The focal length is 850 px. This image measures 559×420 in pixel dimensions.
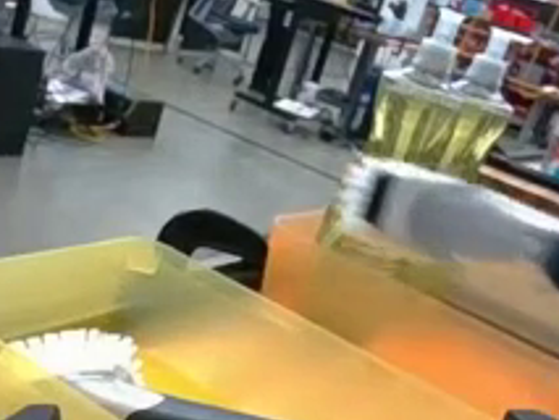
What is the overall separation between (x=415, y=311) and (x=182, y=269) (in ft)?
0.589

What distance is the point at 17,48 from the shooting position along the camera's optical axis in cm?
345.3

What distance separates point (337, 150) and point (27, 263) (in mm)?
4537

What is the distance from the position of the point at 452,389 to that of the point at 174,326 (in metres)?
0.202

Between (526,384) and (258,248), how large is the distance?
0.772ft

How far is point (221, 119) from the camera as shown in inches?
212.81

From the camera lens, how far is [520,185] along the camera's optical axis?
1.870m

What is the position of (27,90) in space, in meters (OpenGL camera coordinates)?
(-1.055, 0.493, -3.557)

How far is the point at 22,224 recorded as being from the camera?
2.927 metres

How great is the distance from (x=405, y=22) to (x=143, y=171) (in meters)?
1.911

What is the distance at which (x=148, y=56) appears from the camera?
5129 mm

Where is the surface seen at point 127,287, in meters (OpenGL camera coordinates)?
(-0.095, -0.048, -0.523)

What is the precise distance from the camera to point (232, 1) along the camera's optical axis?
4.900 meters

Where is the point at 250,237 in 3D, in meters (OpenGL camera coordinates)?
(-0.024, -0.023, -0.689)

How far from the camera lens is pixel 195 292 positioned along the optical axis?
1.675 feet

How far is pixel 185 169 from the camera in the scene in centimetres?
415.1

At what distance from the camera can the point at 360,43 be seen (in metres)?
4.973
